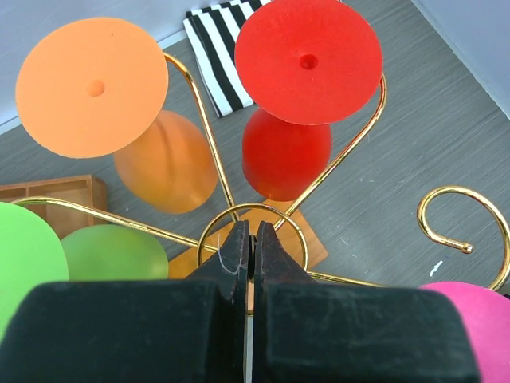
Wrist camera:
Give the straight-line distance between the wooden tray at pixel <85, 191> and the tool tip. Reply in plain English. The wooden tray at pixel <85, 191> is 41.0 cm away.
